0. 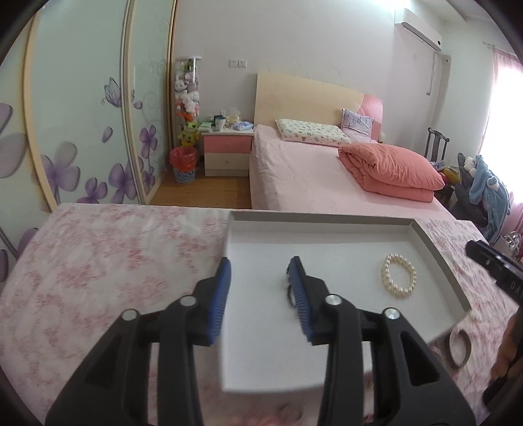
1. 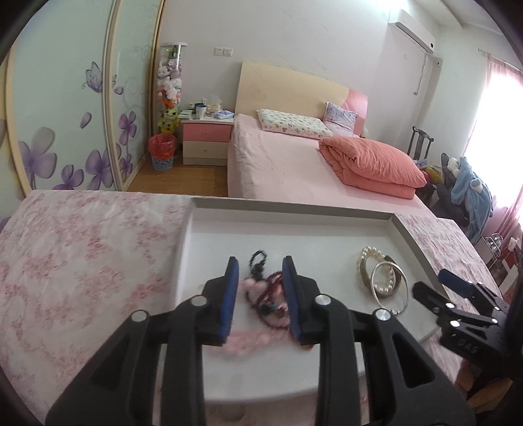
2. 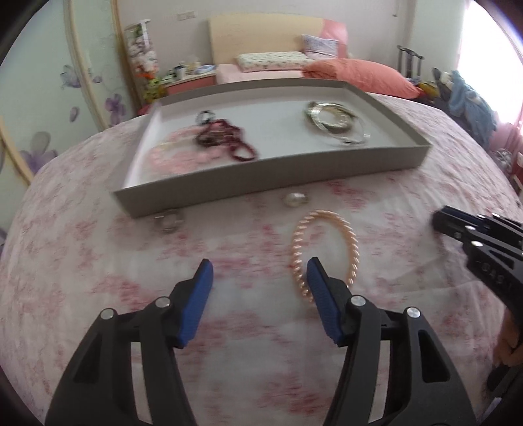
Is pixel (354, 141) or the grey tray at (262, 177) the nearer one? the grey tray at (262, 177)
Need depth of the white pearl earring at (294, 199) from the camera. 0.151 metres
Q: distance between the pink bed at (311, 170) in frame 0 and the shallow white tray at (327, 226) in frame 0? 1.000 metres
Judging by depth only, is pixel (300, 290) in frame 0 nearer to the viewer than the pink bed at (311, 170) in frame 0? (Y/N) Y
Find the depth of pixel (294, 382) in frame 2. 0.083 metres
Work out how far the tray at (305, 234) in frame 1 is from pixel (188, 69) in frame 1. 2.055 metres
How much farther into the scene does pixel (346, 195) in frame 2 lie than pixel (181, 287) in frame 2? 0.075 metres
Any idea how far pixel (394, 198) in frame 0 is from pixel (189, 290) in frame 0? 1.301 metres
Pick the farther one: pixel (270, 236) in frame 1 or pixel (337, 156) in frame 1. pixel (337, 156) in frame 1
